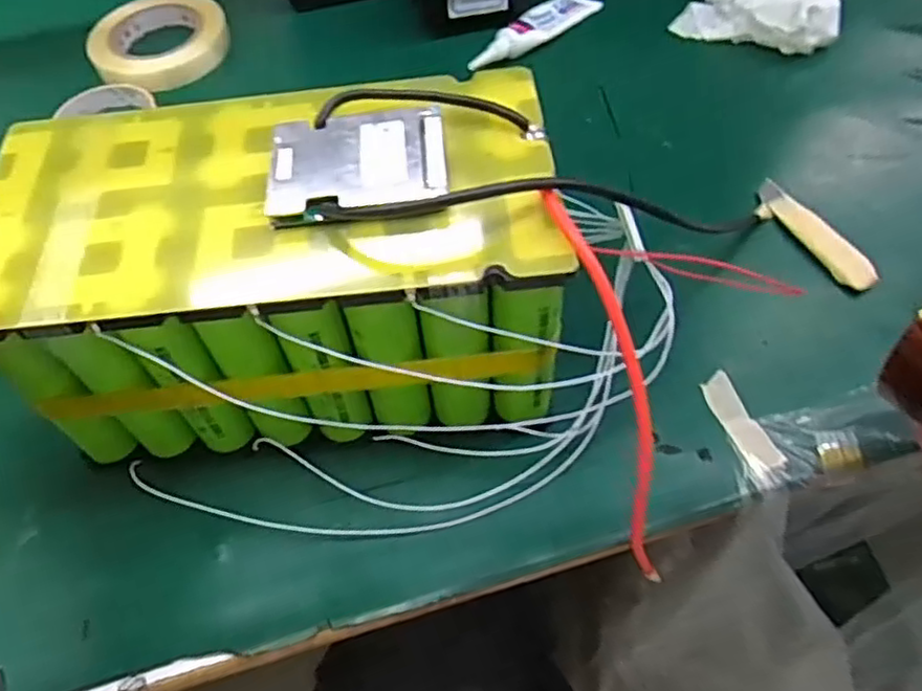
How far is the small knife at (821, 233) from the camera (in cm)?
47.0
